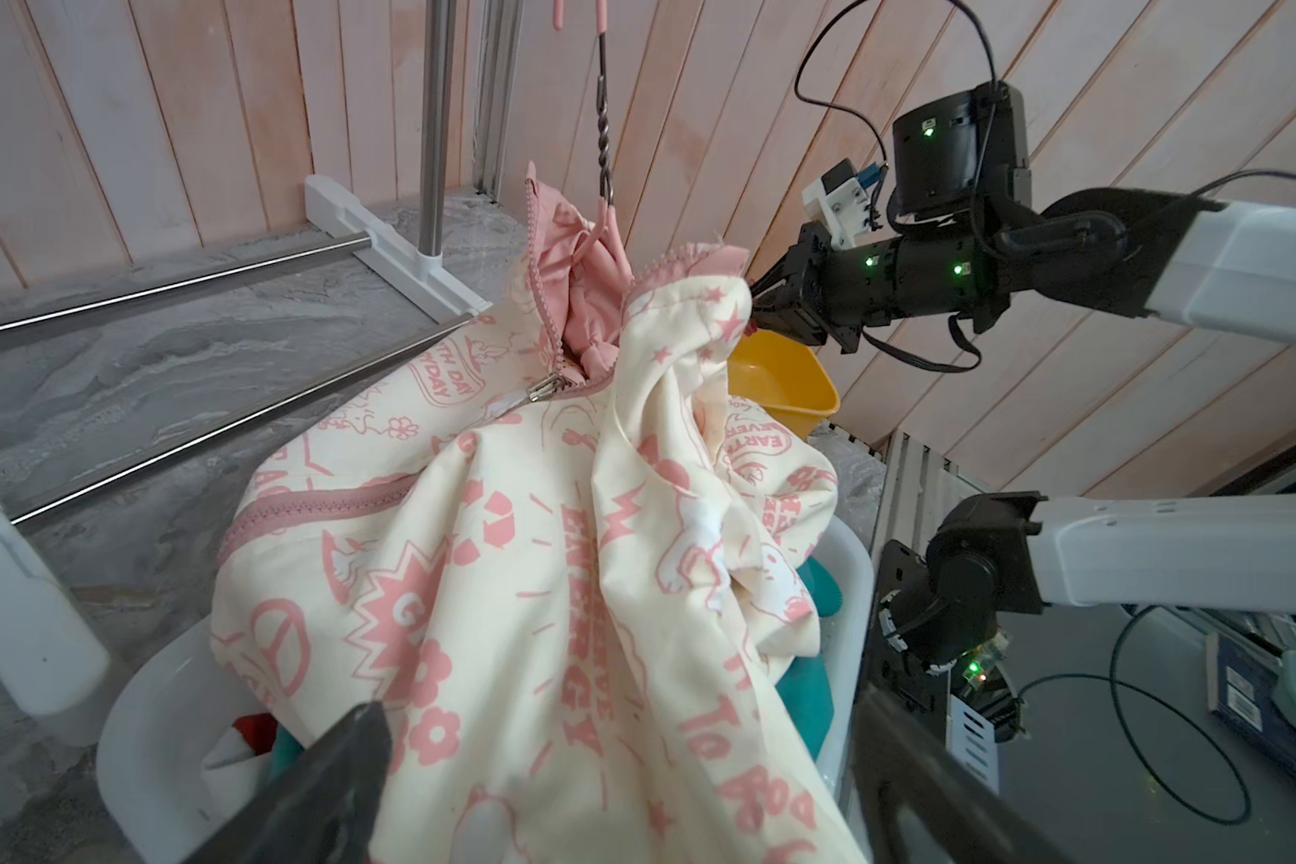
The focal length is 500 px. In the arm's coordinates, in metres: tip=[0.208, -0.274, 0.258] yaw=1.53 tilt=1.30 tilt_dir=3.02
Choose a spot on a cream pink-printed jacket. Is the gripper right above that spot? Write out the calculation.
Cream pink-printed jacket: pixel (536, 558)
Where the gripper would land: (572, 783)
Offset right in the image: about -0.016 m
Offset up in the image: about 0.054 m
Image right, in the arm's axes = (cos(yaw), sin(yaw)) = (cos(1.53), sin(1.53)) = (0.041, 0.999)
Image up, in the arm's axes = (-sin(yaw), cos(yaw)) = (-0.999, 0.041)
Move = offset right * image right + offset up * image up = -0.016 * (0.041, 0.999) + 0.054 * (-0.999, 0.041) = (-0.055, -0.014) m
New position = tip + move = (0.208, -0.274) + (-0.055, -0.014) = (0.153, -0.288) m
Length of the move = sqrt((-0.055)^2 + (-0.014)^2) = 0.057 m
Lined up (within 0.02 m)? 0.057 >= 0.02, so no
